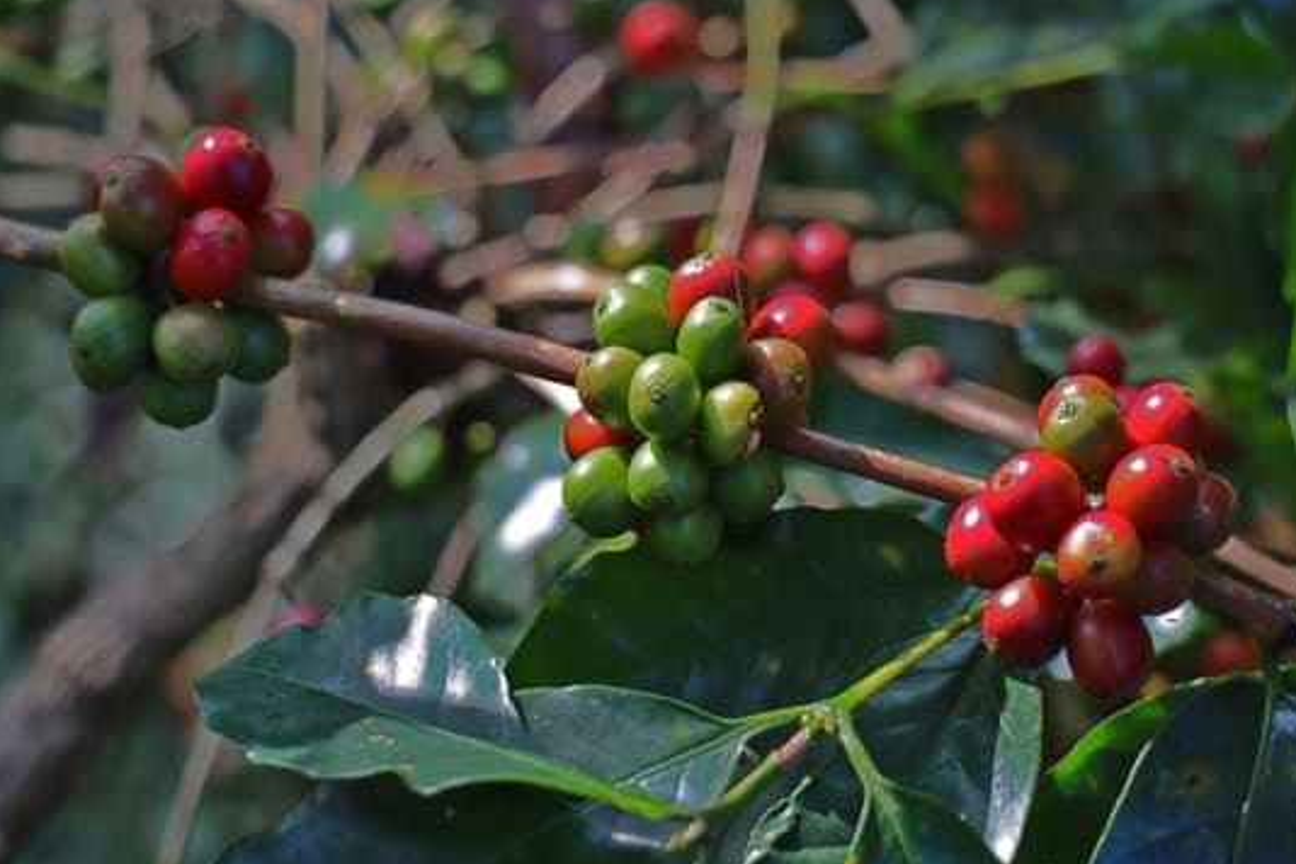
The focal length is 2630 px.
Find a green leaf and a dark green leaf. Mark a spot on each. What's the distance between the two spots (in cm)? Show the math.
Green leaf: at (440, 712), depth ≈ 37.2 cm
Dark green leaf: at (746, 612), depth ≈ 39.7 cm
Difference across the image ≈ 4.6 cm
Depth difference = 39.7 - 37.2 = 2.5 cm
Distance = √(difference across the image² + depth difference²) = √(4.6² + 2.5²) = 5.2 cm
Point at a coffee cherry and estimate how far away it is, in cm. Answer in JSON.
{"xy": [1035, 498], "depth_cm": 37.0}
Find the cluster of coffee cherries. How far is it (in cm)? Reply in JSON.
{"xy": [1093, 530], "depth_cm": 36.3}
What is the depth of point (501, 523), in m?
0.514
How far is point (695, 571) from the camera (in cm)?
39.8
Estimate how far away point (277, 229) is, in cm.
42.1
